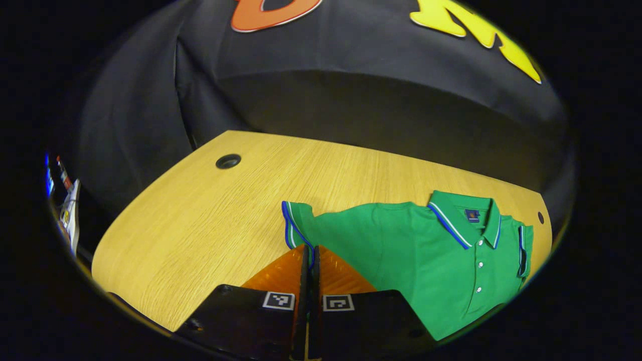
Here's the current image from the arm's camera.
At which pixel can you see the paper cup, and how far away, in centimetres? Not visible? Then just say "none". none
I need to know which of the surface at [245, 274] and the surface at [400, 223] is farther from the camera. In terms of distance to the camera, between the surface at [245, 274] and the surface at [400, 223] the larger belongs to the surface at [400, 223].
